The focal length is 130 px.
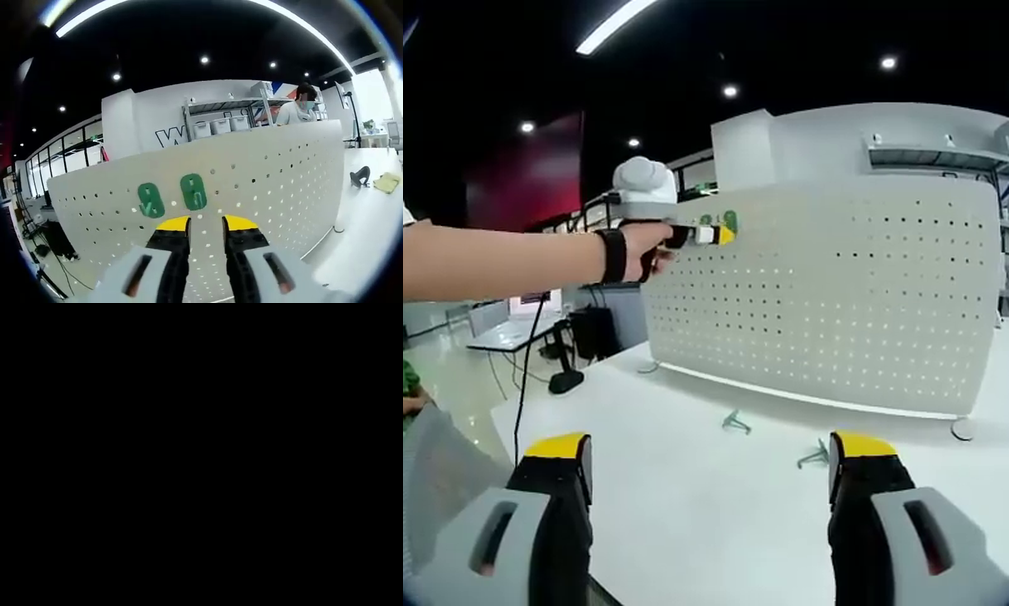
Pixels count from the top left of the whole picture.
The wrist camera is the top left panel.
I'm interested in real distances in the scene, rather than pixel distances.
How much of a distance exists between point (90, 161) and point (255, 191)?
3738mm

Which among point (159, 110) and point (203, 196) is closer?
point (203, 196)

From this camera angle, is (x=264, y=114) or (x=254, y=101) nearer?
(x=254, y=101)

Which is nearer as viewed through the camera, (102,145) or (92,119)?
(102,145)

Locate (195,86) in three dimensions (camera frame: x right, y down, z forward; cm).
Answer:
(-19.4, -145.1, 260.1)

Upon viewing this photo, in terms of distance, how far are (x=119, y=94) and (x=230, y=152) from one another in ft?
9.28

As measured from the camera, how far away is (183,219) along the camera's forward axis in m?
0.10

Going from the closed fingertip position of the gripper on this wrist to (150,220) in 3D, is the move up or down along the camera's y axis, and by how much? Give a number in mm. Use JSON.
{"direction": "down", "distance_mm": 31}

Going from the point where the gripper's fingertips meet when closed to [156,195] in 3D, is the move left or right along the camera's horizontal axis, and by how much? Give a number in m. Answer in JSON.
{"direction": "left", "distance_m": 0.051}

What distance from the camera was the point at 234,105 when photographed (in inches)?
98.70

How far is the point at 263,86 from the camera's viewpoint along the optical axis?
2273 millimetres

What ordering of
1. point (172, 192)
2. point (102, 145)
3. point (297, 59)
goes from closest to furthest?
1. point (172, 192)
2. point (102, 145)
3. point (297, 59)

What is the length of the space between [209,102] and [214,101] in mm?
85

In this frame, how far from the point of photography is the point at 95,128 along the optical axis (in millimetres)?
2548

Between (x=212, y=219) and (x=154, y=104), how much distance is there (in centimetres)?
270.7

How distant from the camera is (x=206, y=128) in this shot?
6.856 feet

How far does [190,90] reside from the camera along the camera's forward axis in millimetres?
2581

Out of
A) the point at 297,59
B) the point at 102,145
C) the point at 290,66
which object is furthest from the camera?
the point at 290,66

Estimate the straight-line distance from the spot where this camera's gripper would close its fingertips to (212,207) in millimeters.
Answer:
34

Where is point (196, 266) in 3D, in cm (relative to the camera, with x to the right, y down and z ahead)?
(-1.2, 17.2, 15.2)

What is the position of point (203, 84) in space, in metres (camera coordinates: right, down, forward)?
(-0.004, -1.521, 2.641)

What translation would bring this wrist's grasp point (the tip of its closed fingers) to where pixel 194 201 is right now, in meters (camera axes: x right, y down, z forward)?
(-0.009, 0.004, 0.024)

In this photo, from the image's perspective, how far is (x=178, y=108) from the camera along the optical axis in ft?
8.24

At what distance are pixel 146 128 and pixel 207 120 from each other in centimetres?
122.1

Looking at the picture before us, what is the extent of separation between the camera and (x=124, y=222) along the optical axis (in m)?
0.13

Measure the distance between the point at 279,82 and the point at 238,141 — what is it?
4.22 m

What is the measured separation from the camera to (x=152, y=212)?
139 millimetres
